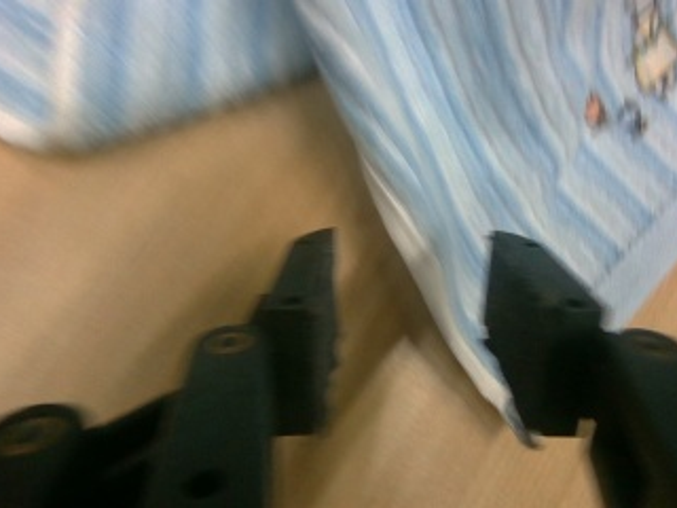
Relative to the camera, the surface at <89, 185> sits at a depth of 14 cm.
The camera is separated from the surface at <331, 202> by 14 cm.
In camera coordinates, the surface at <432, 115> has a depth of 15 cm.
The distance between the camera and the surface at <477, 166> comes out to 15 cm.
